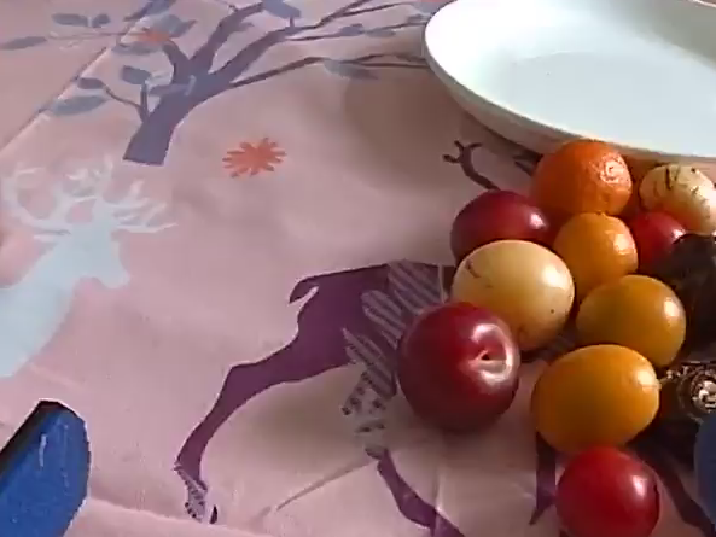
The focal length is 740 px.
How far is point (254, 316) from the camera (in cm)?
28.8
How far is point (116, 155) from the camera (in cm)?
39.0
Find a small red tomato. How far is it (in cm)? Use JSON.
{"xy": [605, 495], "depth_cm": 19.2}
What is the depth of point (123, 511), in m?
0.210
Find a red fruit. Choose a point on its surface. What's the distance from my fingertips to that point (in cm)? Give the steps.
Where the fingertips would meet: at (388, 397), depth: about 13.1 cm
Red fruit: at (492, 217), depth: about 28.5 cm
Forward = object depth - fingertip depth = 28.5 - 13.1 = 15.4 cm
Right of the fingertips: about 4.0 cm
Down from the fingertips: about -2.9 cm
Total distance = sqrt(forward^2 + right^2 + down^2) = sqrt(15.4^2 + 4.0^2 + (-2.9)^2) = 16.2 cm
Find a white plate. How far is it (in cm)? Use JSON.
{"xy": [658, 75], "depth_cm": 46.1}
